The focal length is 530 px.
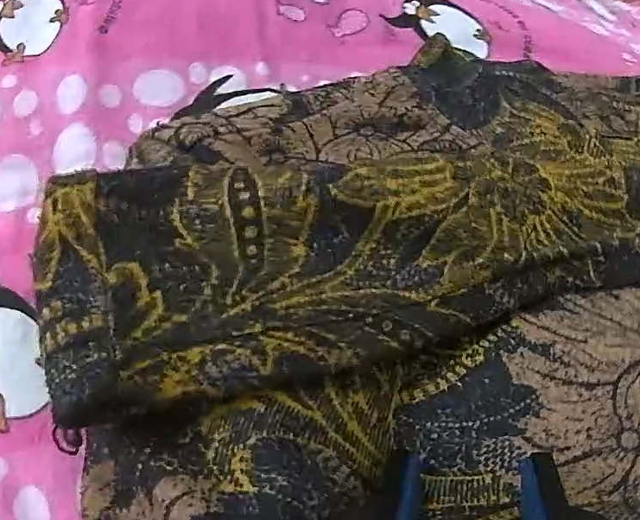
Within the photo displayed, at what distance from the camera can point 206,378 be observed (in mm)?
108

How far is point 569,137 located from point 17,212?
207mm

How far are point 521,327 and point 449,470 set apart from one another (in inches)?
1.98

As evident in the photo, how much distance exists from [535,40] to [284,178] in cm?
16.8

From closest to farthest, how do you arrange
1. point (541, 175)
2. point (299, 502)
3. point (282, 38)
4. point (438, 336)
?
point (299, 502), point (438, 336), point (541, 175), point (282, 38)

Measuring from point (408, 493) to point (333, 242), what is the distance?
69mm

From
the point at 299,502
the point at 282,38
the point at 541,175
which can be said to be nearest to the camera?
the point at 299,502

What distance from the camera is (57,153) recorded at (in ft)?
0.544

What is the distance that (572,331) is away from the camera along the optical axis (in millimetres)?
141

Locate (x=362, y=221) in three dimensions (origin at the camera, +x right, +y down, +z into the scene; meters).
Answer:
(0.011, -0.010, 0.145)

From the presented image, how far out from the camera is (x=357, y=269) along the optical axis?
13.8 cm

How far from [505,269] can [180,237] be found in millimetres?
90

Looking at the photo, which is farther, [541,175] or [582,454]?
[541,175]

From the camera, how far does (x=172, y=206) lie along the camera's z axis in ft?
0.447

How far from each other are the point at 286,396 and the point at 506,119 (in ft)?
0.476

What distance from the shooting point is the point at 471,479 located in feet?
0.357

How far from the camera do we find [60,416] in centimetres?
9.8

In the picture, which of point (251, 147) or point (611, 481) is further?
point (251, 147)

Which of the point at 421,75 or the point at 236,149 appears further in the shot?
the point at 421,75

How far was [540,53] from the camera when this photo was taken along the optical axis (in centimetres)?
23.2

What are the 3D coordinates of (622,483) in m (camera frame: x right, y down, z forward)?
(0.075, 0.057, 0.110)

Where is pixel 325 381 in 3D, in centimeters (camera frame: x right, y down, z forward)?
(0.1, 2.7, 11.8)

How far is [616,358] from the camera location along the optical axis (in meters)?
0.136
